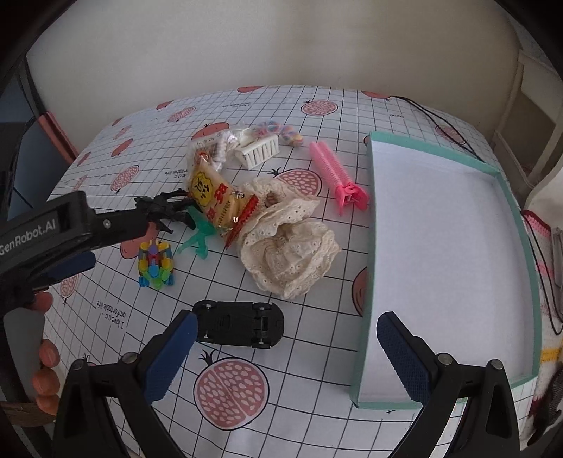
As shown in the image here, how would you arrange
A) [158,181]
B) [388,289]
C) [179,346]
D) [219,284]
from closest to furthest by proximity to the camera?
[179,346] < [388,289] < [219,284] < [158,181]

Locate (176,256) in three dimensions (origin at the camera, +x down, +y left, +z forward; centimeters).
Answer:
(0.8, 11.7, 21.5)

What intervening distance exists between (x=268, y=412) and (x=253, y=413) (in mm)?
13

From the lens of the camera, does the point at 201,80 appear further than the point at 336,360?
Yes

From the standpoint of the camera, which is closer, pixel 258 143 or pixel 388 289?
pixel 388 289

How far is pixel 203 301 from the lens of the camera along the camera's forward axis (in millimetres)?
160

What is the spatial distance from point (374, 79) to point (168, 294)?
1.914 feet

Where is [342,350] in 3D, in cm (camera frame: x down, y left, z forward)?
(8.1, -4.6, 15.6)

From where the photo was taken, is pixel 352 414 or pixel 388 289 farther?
pixel 388 289

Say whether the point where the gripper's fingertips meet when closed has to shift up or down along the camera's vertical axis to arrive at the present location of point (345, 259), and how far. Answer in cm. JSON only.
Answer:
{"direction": "up", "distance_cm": 2.7}

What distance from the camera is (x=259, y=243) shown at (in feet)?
0.596

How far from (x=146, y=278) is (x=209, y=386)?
0.388ft

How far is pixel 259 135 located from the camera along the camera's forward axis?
24.2 cm

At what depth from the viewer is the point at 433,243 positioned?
0.185m

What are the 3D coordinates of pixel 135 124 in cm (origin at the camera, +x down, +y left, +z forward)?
(-37.0, 44.2, 45.1)

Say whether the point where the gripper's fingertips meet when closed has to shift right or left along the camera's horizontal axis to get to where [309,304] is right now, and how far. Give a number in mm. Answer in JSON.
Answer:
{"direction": "right", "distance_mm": 20}

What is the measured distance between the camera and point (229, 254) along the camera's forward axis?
8.20 inches

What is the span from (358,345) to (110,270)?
0.300 metres

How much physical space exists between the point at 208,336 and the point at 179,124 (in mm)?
434

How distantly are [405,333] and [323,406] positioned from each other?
0.106 m

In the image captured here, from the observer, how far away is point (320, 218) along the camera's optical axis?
21.6 cm

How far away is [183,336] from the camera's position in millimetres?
86

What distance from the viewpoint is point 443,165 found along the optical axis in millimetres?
231

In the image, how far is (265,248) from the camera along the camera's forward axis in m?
0.185

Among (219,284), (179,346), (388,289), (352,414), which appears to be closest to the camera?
(179,346)

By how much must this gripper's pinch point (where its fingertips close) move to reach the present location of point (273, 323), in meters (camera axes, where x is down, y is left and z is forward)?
(0.017, 0.009, 0.021)

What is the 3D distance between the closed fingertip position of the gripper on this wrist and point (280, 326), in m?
0.029
